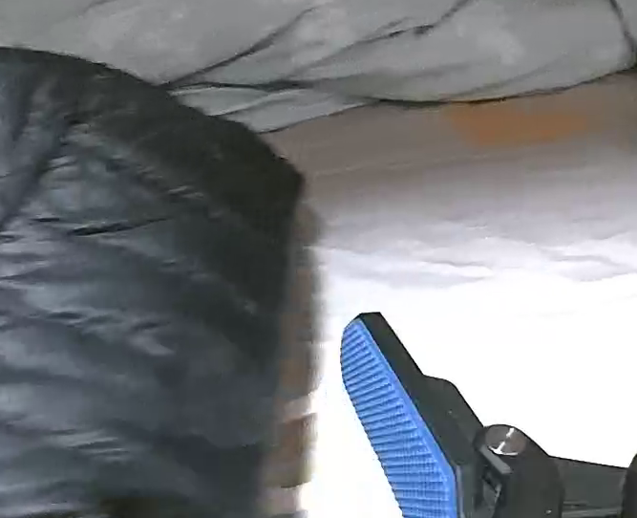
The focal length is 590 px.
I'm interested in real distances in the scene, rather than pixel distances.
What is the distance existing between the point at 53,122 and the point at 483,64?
1.470 feet

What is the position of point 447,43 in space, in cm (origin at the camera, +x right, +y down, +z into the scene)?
(13.6, -20.4, 55.0)

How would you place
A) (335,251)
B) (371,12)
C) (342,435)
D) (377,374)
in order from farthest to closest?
1. (371,12)
2. (335,251)
3. (342,435)
4. (377,374)

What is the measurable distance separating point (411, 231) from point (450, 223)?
0.098ft

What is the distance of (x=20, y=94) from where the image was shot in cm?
24.0

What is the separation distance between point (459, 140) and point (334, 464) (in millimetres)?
344

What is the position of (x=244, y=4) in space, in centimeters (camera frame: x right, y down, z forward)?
(-6.6, -25.2, 54.5)

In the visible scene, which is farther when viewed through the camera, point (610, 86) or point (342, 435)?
point (610, 86)

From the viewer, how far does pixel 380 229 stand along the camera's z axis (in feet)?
1.384

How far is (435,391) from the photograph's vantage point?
0.318ft

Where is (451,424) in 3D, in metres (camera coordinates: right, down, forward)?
(0.022, 0.026, 0.089)

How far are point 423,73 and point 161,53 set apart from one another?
271 millimetres

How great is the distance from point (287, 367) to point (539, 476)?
0.251 metres

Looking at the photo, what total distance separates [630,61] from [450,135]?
27.8 cm

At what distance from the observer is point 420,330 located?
1.092ft

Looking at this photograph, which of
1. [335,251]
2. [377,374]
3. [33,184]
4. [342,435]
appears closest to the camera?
[377,374]

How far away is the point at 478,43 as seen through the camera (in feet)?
1.813

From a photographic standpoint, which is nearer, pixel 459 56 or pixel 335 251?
pixel 335 251

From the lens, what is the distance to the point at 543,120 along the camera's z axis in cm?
53.0

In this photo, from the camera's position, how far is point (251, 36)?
55.2 centimetres

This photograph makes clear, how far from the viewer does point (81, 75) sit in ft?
0.874

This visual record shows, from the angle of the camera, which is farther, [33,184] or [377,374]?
[33,184]

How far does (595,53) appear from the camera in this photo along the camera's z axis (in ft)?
1.905
